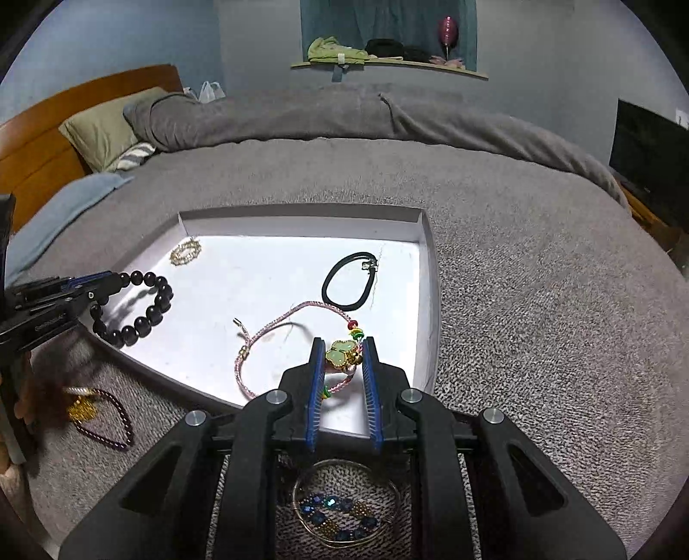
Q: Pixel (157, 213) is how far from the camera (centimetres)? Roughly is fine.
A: 37
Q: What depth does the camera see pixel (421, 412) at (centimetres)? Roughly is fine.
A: 7
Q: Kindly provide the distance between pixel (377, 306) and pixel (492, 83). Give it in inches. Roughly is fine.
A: 94
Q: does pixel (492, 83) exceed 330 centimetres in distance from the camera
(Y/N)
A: N.
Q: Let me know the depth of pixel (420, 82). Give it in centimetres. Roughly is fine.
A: 161
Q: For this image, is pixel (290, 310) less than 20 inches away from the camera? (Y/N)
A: Y.
